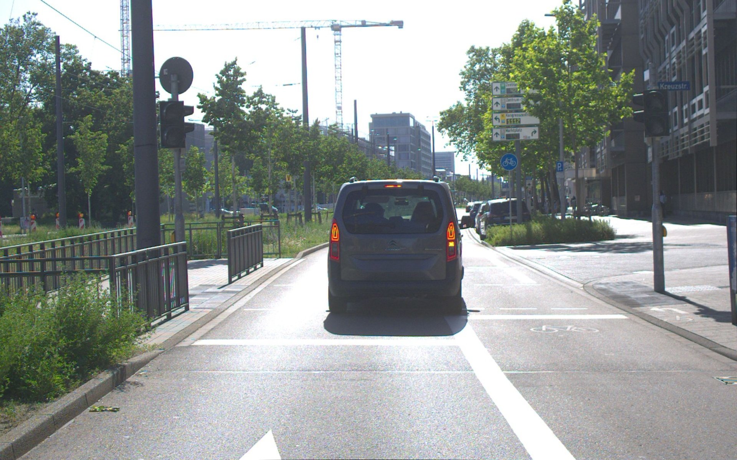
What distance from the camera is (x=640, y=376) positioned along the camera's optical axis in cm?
1151

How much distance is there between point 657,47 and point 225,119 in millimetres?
49025

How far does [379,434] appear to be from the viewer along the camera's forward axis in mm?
8762

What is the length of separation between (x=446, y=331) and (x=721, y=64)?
40491 millimetres

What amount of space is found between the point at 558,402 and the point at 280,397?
219 centimetres

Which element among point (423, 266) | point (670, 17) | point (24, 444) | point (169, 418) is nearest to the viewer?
point (24, 444)

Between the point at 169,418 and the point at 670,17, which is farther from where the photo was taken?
the point at 670,17

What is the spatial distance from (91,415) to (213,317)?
25.7 feet

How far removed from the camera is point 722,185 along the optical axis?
62.7 m

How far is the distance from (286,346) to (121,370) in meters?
2.87

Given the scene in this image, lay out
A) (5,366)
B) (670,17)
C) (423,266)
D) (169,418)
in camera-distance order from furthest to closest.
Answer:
(670,17) → (423,266) → (169,418) → (5,366)

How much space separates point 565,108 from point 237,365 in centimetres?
3515

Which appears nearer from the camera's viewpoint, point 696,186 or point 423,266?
point 423,266

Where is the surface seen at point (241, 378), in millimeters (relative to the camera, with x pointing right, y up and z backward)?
(-1083, -1330, -11461)

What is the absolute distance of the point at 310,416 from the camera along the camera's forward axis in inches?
372

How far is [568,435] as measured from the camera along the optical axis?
28.6ft

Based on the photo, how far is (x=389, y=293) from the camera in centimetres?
1668

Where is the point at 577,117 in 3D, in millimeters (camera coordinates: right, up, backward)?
(7378, 3753, -45783)

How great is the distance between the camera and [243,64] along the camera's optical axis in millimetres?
36723

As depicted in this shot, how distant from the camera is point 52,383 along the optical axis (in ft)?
31.9

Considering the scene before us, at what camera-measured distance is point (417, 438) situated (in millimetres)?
8675

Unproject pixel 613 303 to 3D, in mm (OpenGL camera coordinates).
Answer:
(3627, -1135, -19270)

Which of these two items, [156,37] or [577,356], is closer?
[577,356]
